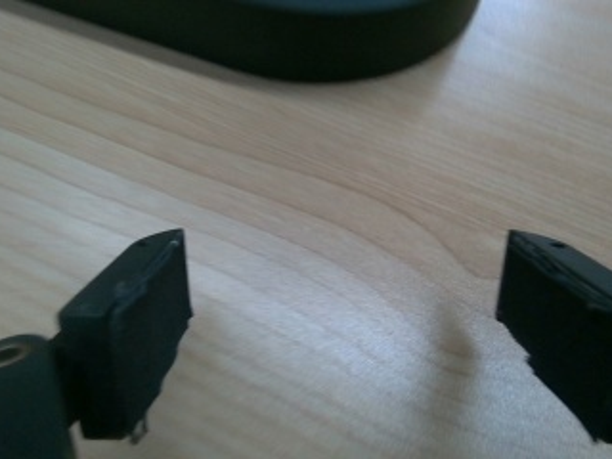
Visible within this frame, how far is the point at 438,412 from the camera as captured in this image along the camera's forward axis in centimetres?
10.4

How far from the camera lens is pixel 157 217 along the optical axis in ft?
0.416

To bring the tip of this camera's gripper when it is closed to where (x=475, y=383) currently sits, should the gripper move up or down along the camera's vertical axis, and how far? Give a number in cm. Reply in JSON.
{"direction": "down", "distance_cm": 3.2}

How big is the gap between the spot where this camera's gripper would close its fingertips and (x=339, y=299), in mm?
12

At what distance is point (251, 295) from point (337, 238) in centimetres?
3.1

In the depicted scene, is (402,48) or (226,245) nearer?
(226,245)

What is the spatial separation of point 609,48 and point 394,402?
0.556 ft

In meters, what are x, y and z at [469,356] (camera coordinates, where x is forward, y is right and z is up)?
(0.111, 0.044, -0.034)

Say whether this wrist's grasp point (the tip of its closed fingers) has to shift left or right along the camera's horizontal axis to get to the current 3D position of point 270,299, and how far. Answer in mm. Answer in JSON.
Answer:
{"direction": "left", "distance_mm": 19}

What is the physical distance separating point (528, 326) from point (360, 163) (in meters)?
0.074

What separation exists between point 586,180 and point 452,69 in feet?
0.206

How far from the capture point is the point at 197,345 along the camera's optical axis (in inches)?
4.32

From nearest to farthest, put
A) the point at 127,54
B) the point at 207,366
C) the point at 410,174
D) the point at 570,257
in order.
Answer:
the point at 570,257 → the point at 207,366 → the point at 410,174 → the point at 127,54

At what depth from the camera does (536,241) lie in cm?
8.5

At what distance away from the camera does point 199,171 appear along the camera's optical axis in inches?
5.31

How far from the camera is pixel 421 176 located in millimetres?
137

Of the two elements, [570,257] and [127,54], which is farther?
[127,54]

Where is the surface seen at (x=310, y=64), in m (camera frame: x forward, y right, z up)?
(0.145, 0.002, 0.058)

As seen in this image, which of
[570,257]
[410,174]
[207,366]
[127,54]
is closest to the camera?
[570,257]

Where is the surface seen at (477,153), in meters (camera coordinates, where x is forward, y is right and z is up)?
(0.142, 0.059, 0.026)

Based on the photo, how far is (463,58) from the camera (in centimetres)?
16.4

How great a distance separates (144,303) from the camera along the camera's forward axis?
70mm

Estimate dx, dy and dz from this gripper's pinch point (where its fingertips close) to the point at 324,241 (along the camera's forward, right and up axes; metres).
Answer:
(0.013, -0.004, 0.005)

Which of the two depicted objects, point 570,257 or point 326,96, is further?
point 326,96

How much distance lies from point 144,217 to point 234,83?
0.061m

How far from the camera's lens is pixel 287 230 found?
126mm
